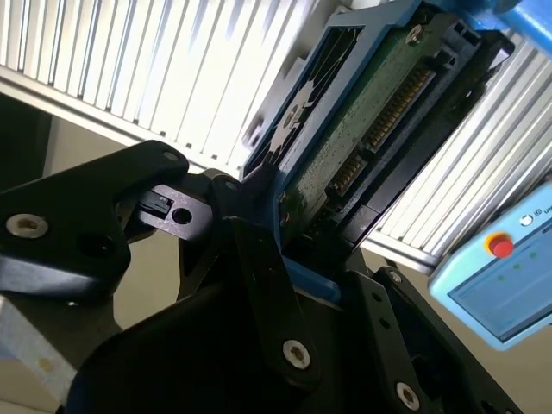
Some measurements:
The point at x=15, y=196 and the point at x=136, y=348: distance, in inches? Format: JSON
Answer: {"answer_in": 1.6}
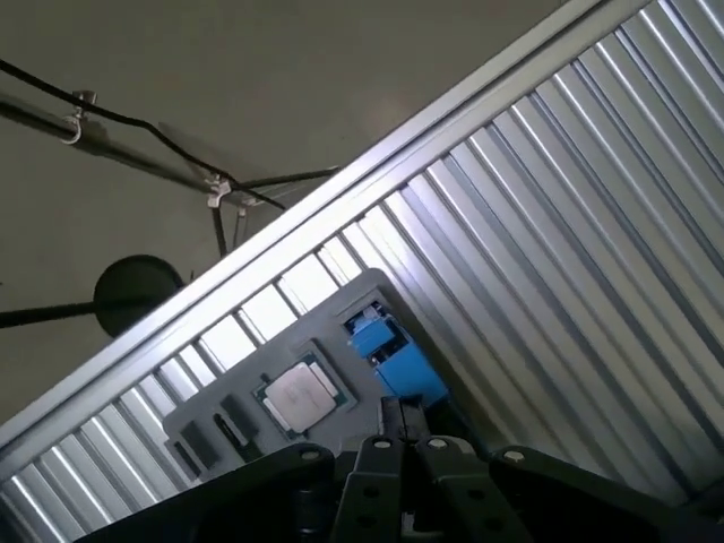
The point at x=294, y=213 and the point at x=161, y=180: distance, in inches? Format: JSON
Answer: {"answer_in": 38.2}
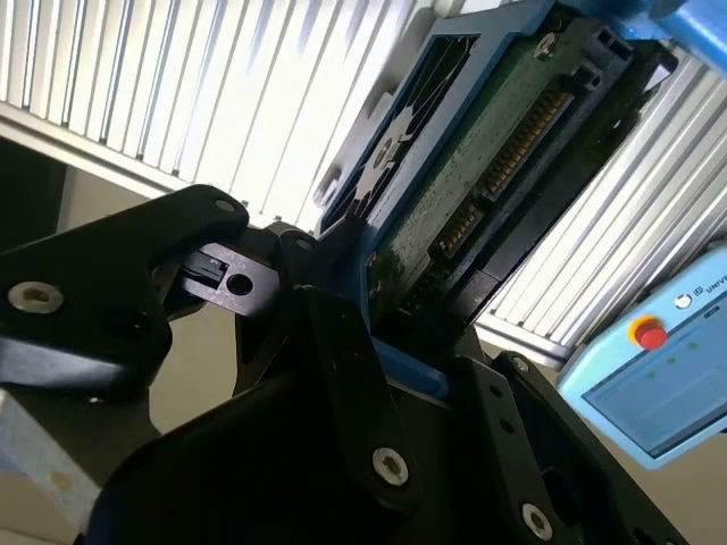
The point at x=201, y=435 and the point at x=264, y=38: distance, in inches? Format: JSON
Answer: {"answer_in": 17.7}
